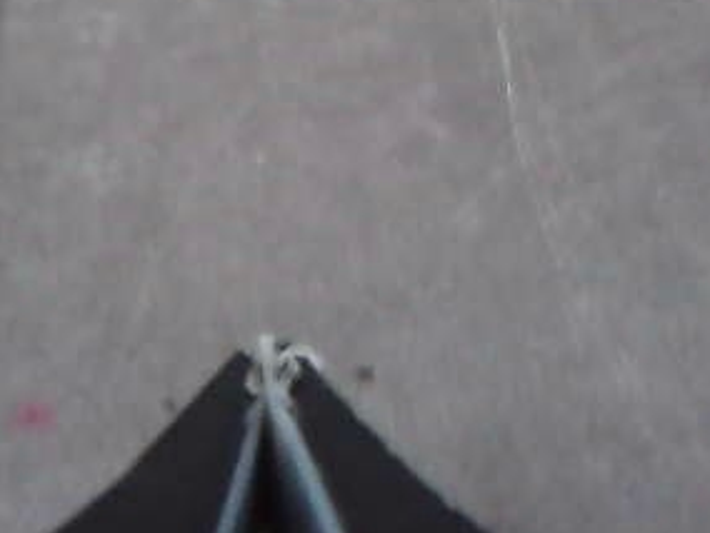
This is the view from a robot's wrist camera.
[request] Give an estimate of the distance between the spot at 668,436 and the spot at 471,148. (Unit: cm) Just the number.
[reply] 13.2
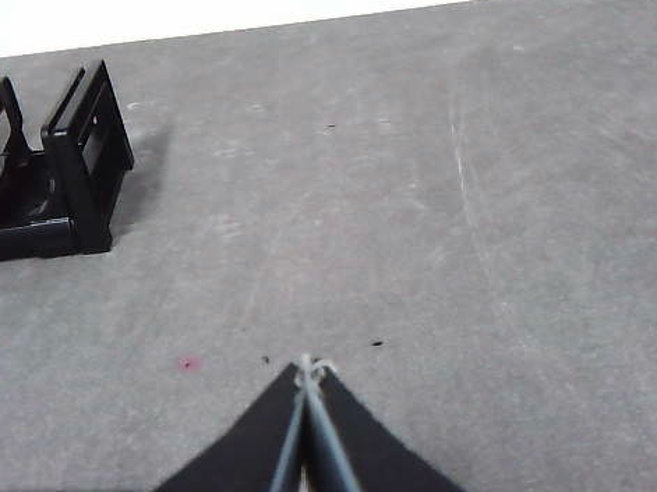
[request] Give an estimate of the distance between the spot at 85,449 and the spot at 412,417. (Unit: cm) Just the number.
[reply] 13.3
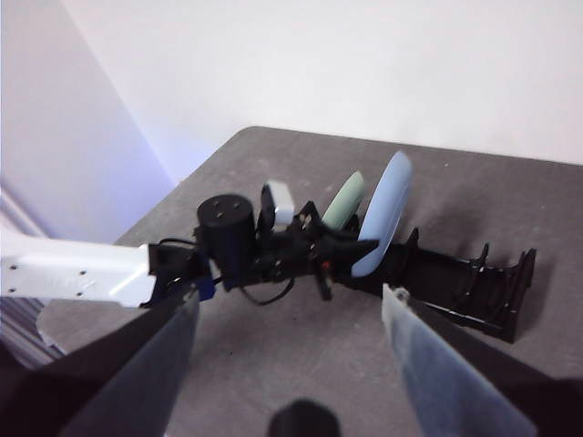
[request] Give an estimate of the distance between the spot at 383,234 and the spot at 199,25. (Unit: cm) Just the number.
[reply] 83.6
